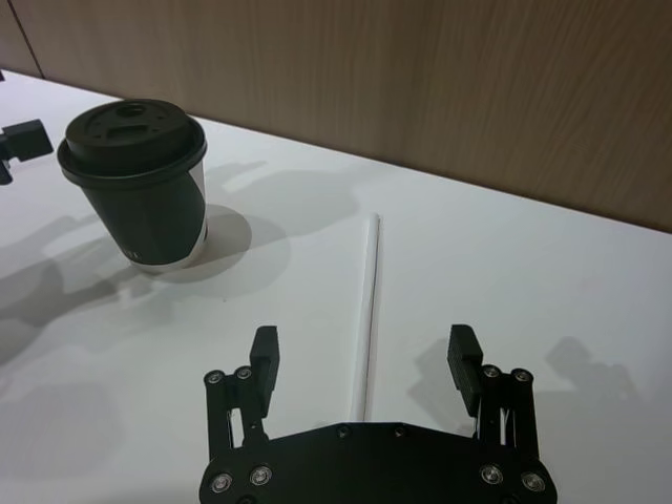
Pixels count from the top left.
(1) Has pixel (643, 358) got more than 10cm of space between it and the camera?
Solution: Yes.
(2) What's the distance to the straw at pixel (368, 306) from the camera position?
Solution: 28.7cm.
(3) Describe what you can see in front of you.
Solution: A dark paper cup with a black lid stands on a white surface, and a thin white stick that looks like a wrapped straw lies to the right of it. My two black gripper fingers are open at the bottom of the view, and part of another black device shows at the left edge. Behind the surface is a wood-grain panel.
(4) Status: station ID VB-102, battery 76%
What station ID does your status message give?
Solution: The station ID is VB-102.
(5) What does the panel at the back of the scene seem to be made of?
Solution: It seems to be made of wood or a wood-grain laminate.
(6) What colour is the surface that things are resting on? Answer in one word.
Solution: White
